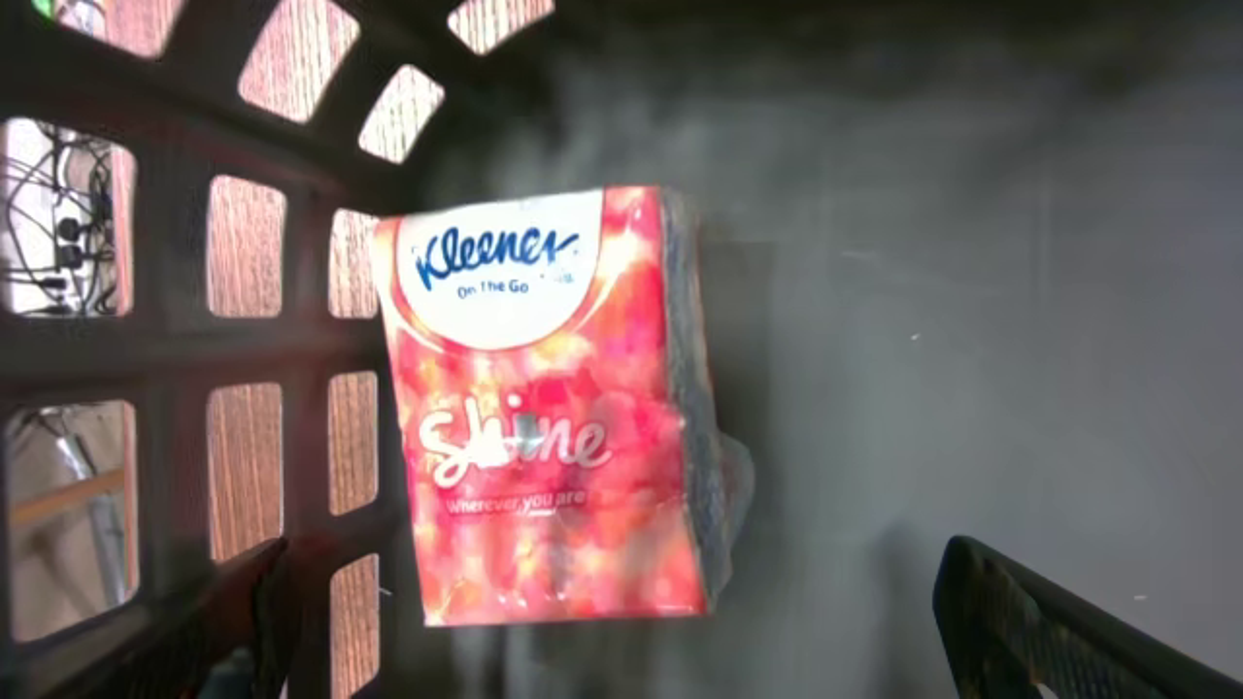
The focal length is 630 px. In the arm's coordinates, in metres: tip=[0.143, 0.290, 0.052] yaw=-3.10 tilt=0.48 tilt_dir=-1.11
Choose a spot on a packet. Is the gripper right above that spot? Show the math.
Packet: pixel (579, 492)
Spot straight below the gripper: (619, 569)
Error right in the image ≈ -0.005 m
Error up in the image ≈ 0.012 m
Image right, in the arm's axes = (cos(yaw), sin(yaw)) = (cos(-3.10), sin(-3.10)) = (-0.999, -0.042)
Image up, in the arm's axes = (-sin(yaw), cos(yaw)) = (0.042, -0.999)
Move = error right × image right + error up × image up = -0.005 × (-0.999, -0.042) + 0.012 × (0.042, -0.999) = (0.005, -0.012) m
Target = tip + move = (0.143, 0.290) + (0.005, -0.012) = (0.148, 0.278) m
Distance to move = √(0.005² + (-0.012)²) = 0.013 m
Lined up (within 0.02 m)? 0.013 < 0.02, so yes
